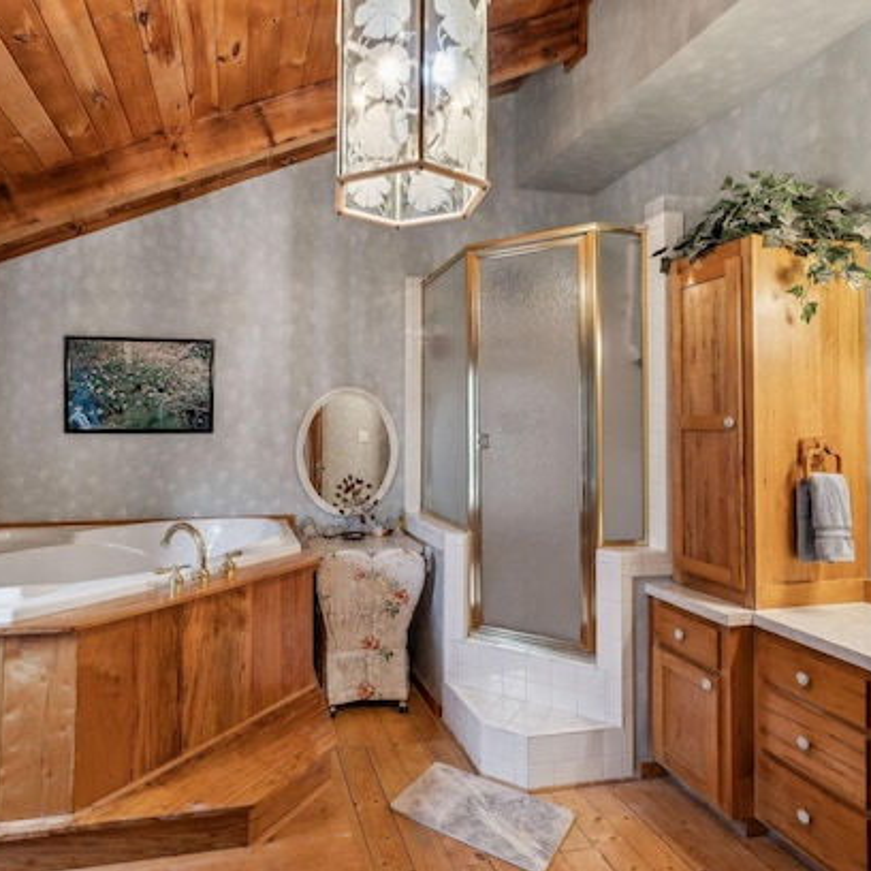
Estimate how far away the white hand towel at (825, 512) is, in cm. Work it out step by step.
Edge pixels: (824, 471), (826, 562)
True size ≈ 29.0 cm
Size in the image = √((826 - 824)² + (562 - 471)²) = 91 px
Focal length ≈ 610 px
Depth = focal length · true size / size in the image = 610 · 29.0 / 91 = 194.4 cm
